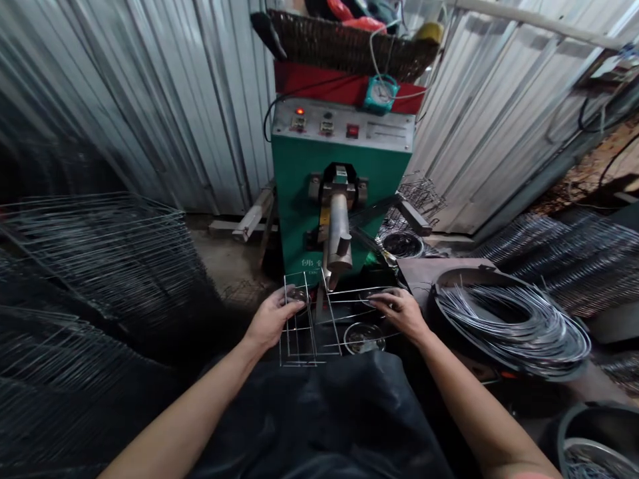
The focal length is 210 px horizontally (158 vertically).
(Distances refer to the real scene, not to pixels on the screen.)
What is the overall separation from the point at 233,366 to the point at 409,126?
0.746 metres

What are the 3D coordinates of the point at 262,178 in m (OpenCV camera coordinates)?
(-0.318, -0.456, 1.262)

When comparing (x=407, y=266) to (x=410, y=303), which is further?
(x=407, y=266)

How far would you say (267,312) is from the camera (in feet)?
1.163

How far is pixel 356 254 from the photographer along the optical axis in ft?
2.715

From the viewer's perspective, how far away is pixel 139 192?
4.620ft

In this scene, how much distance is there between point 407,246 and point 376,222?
55.9 centimetres

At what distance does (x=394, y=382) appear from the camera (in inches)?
15.76

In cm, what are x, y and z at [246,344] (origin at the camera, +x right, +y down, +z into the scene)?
(-10.7, 20.6, 32.3)

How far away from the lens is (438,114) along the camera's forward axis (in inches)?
36.48

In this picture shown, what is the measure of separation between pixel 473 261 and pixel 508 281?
186mm

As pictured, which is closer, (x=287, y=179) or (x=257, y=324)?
(x=257, y=324)

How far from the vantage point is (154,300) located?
0.616m

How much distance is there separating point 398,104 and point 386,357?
0.813 m

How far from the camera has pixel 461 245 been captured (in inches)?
64.58

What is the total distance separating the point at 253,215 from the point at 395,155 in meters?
0.412

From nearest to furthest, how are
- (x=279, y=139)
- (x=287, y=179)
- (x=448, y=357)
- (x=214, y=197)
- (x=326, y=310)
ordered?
(x=448, y=357)
(x=279, y=139)
(x=287, y=179)
(x=326, y=310)
(x=214, y=197)

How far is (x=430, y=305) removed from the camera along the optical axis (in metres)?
0.641

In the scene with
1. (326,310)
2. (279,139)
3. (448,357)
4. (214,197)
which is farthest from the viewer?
(214,197)

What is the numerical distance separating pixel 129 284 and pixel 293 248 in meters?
0.462

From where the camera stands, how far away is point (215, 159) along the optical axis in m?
1.196

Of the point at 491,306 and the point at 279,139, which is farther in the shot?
the point at 491,306

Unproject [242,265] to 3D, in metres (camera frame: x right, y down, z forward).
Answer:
(-0.460, 0.211, 1.347)
